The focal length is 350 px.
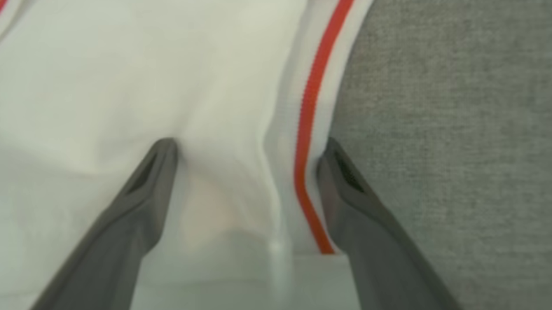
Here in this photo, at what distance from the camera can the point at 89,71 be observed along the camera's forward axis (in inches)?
3.62

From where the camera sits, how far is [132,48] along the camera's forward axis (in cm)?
9.2

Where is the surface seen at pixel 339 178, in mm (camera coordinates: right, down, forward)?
(15, 6, 88)

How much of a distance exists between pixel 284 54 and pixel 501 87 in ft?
0.186

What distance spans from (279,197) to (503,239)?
0.197 feet

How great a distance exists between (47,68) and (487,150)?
124mm

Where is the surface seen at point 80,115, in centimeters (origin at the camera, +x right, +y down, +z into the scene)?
(-5.7, -1.1, 9.4)

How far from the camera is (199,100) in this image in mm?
95

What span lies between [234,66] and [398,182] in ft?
0.179

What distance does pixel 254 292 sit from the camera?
0.342 ft

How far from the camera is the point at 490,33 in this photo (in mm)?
93

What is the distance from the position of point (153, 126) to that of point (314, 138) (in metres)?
0.046

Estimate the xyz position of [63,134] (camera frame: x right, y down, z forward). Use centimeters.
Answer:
(-6.2, -0.6, 9.4)

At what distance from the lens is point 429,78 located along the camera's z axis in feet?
0.312

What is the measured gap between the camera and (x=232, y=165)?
0.309ft

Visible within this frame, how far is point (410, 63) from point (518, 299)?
0.070m

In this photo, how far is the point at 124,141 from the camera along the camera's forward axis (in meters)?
0.097

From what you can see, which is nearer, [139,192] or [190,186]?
[139,192]

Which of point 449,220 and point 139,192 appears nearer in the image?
point 139,192

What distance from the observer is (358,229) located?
0.079 meters
